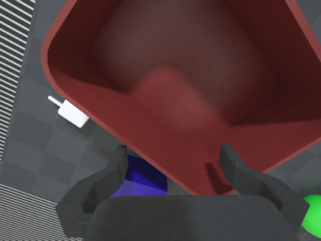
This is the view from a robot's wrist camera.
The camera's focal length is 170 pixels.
The depth of the block located at (x=142, y=179) is 21 centimetres.
Between the bin located at (x=192, y=80) and the ball located at (x=313, y=215), the lens is nearest to the bin.
Given the plug located at (x=70, y=112) and the spot at pixel (x=187, y=14), the farther one from the lens is the plug located at (x=70, y=112).
Looking through the camera, the spot at pixel (x=14, y=146) is about 24 centimetres away.
The picture puts the spot at pixel (x=82, y=94) at a depth of 13 centimetres.
